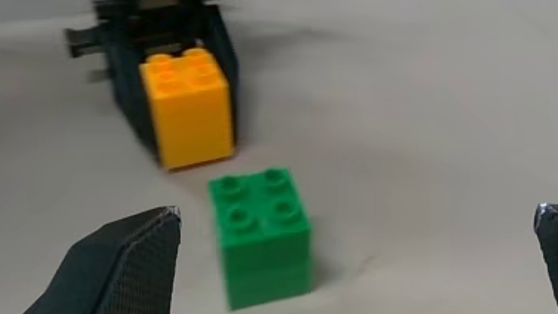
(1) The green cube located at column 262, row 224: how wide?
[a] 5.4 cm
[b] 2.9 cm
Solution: b
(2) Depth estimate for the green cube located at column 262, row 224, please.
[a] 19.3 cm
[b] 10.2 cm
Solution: a
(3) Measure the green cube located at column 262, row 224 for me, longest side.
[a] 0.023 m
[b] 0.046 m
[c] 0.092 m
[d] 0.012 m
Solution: b
